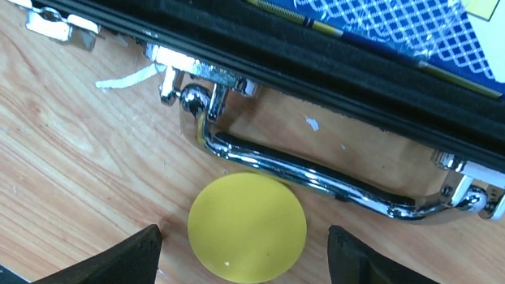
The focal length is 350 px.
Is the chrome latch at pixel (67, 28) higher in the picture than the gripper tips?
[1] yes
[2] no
1
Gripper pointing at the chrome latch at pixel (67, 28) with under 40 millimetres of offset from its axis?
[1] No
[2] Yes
1
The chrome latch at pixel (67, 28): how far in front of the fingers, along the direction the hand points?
1.6 centimetres.
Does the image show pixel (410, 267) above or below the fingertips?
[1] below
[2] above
1
